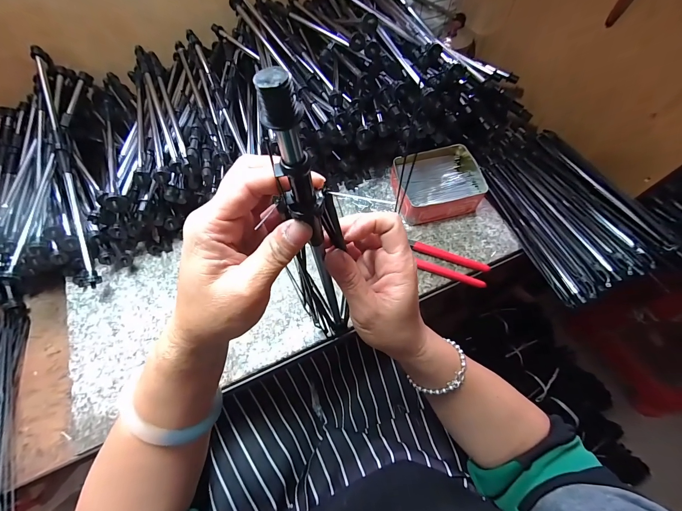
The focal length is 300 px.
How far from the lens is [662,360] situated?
1.12m

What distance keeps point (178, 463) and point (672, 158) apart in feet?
2.10

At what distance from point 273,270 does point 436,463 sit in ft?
1.33

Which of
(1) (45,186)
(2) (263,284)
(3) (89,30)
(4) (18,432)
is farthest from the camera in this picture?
(3) (89,30)

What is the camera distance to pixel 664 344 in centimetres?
106.2

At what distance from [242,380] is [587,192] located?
0.56 m

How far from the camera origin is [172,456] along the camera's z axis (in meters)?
0.21

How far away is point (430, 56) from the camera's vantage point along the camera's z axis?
1.238 ft

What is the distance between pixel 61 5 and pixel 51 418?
608 millimetres

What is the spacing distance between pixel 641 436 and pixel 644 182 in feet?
4.08

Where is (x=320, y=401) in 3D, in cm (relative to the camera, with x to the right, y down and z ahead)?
(-3.9, 27.1, 55.8)

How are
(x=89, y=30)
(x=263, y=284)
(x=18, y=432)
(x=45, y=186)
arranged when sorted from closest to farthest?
(x=263, y=284), (x=18, y=432), (x=45, y=186), (x=89, y=30)

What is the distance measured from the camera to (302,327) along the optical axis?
402 millimetres

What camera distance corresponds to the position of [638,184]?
1.428 ft

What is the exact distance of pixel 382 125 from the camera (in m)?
0.42

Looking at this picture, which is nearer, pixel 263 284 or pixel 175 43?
pixel 263 284

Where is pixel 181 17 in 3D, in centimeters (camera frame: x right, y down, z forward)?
(-28.0, -41.8, 52.8)

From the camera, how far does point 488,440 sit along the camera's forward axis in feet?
0.90

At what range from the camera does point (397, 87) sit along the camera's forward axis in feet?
1.30

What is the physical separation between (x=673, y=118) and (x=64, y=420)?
0.87 m

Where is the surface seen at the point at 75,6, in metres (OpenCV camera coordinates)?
(-0.418, -0.392, 0.473)

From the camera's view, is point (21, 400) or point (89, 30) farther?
point (89, 30)
